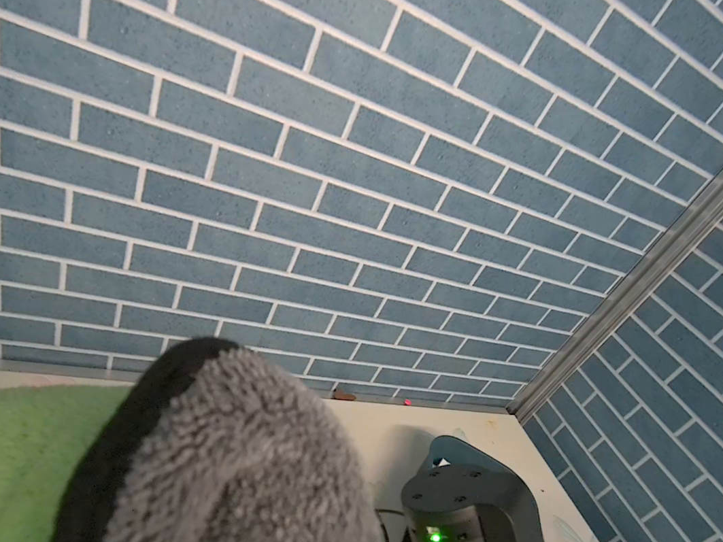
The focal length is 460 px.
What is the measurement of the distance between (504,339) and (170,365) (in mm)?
776

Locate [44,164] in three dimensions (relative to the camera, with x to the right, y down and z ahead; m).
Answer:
(-0.291, -0.090, 0.401)

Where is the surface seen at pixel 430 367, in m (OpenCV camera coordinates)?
(0.112, 0.157, 0.772)

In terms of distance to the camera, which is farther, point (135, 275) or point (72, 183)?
point (135, 275)

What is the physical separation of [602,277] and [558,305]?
0.246 ft

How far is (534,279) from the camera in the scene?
28.59 inches

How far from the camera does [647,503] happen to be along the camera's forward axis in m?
0.72

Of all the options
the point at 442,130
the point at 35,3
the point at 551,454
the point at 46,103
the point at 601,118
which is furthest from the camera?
the point at 551,454

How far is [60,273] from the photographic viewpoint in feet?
1.52

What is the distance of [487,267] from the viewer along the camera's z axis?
2.224ft

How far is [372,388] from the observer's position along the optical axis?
75.4 centimetres

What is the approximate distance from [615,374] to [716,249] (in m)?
0.22

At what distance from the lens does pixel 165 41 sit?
0.38 m

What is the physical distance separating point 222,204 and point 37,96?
180 millimetres

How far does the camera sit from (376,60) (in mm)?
461

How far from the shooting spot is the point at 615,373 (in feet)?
2.62

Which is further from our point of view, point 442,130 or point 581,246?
point 581,246
